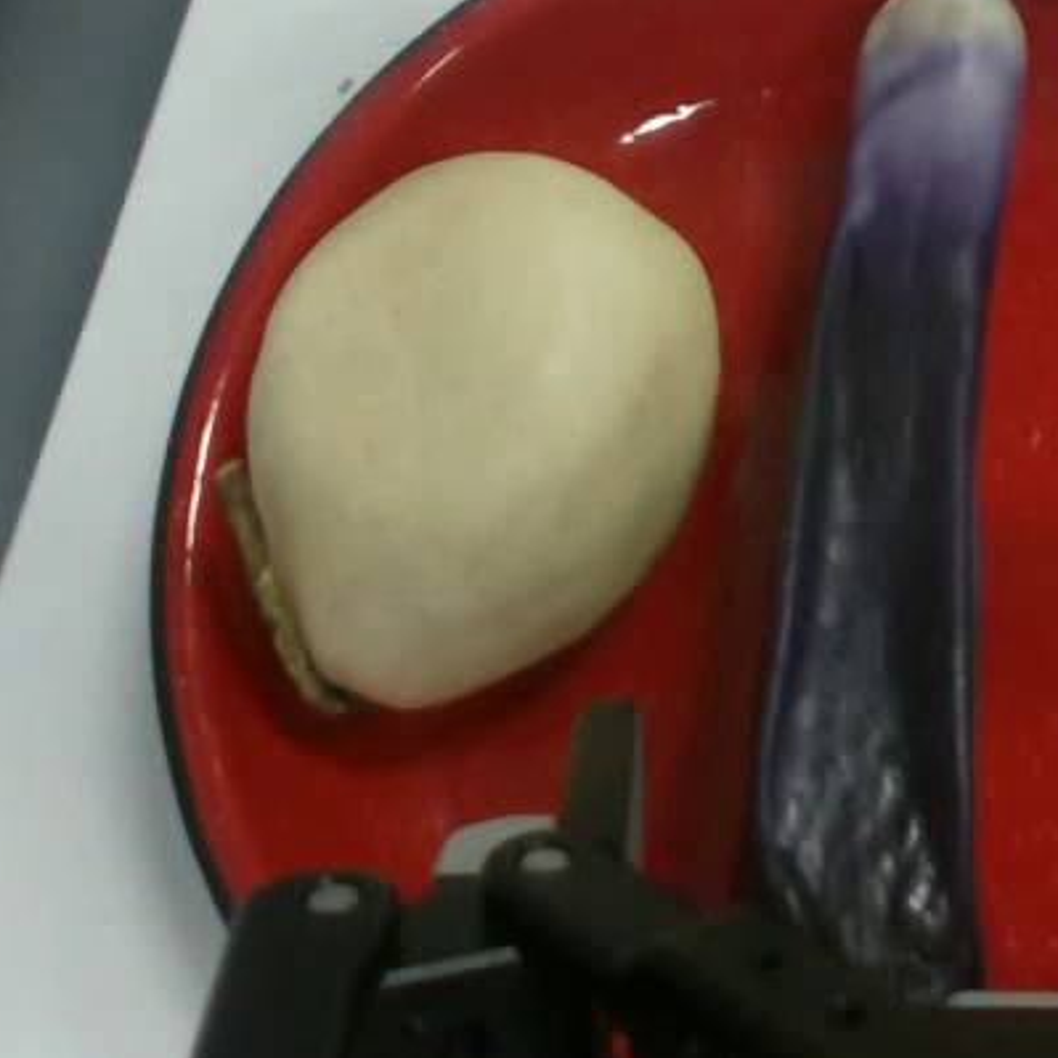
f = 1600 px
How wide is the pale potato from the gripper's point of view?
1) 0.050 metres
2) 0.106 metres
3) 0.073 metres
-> 3
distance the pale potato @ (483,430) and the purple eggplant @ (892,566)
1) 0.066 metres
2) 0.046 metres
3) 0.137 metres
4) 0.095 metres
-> 1
